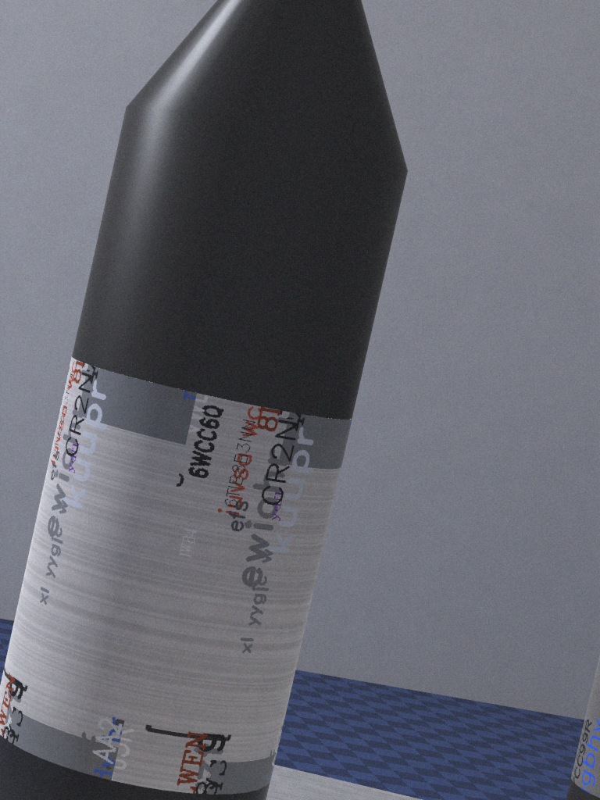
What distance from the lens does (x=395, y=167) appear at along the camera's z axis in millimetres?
602

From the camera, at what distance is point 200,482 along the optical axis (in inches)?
22.92

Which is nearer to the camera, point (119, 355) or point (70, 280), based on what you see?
point (119, 355)

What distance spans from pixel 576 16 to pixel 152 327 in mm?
2701

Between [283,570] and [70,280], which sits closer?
[283,570]

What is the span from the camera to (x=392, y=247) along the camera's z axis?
10.333 ft

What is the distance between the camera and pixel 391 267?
315.3 centimetres

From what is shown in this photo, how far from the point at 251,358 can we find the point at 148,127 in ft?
0.25

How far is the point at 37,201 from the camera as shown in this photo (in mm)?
3015

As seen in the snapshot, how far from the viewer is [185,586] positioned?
584 mm

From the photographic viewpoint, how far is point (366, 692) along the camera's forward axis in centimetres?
313.0

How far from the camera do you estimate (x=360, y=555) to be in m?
3.19

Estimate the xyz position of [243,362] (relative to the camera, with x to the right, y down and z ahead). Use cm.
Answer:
(-1.6, -1.1, 58.1)

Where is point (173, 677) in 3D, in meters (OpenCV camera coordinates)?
(-0.036, 0.080, 0.586)

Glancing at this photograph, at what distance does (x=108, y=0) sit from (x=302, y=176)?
250.1 cm

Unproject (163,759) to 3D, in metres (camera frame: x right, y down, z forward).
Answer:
(-0.040, 0.104, 0.588)

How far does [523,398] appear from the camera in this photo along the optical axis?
3226 mm

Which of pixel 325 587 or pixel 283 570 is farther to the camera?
pixel 325 587

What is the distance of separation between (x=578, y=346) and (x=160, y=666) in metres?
2.70

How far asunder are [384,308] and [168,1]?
57.3cm
